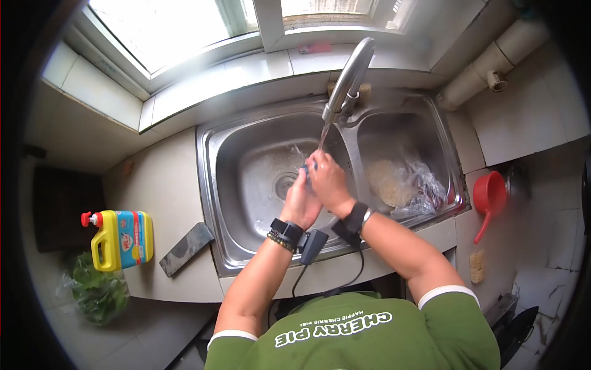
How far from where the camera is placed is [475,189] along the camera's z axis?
0.418 m

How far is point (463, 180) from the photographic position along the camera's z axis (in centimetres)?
45.7

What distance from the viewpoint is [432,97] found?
468mm

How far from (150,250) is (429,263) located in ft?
2.191

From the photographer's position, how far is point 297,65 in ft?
1.218

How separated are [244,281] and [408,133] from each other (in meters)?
0.640

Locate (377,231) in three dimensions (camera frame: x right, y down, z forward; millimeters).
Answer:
(121, 68, 311)

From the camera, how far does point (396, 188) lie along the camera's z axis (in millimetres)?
584

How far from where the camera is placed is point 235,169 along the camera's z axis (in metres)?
0.577

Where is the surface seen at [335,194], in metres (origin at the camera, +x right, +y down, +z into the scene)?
(0.051, 0.003, 0.356)

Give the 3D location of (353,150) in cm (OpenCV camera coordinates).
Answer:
(11.7, -10.8, 47.4)

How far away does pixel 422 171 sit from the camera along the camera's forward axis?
0.498m

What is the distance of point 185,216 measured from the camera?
435 millimetres

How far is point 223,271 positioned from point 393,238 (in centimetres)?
40.3

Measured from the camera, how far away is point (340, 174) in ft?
1.224

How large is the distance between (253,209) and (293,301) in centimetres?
33.1
